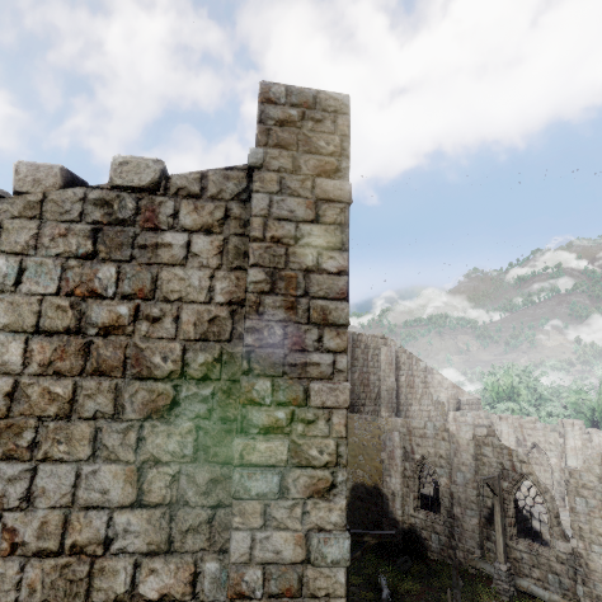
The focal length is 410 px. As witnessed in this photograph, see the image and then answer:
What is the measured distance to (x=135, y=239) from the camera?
5.18m

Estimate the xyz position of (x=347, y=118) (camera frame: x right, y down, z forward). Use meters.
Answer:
(0.65, -2.58, 5.63)

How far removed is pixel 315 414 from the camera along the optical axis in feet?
16.0

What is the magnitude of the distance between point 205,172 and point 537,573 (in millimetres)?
22144

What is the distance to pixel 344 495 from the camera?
4792 mm

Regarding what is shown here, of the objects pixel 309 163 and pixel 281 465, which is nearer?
pixel 281 465

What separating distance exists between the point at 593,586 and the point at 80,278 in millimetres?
21683

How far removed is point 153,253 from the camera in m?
5.18

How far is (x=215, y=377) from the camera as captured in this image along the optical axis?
16.6 feet

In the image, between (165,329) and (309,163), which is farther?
(309,163)

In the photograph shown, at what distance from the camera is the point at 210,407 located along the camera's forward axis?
499 centimetres

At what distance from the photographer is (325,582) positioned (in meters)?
4.60

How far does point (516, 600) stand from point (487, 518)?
3.46 metres

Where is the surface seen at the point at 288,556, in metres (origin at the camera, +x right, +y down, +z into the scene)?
(-0.14, 2.81, 4.59)

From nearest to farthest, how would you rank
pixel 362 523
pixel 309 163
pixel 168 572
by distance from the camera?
pixel 168 572, pixel 309 163, pixel 362 523

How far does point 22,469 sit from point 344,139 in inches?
222

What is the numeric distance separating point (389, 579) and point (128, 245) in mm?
19957

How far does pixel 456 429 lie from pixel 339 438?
63.4 ft

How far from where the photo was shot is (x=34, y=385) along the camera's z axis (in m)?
4.74

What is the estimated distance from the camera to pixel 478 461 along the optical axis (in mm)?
21059

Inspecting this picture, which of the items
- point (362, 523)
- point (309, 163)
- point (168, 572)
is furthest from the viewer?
point (362, 523)

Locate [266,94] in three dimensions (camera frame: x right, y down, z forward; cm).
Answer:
(-48, -285, 548)
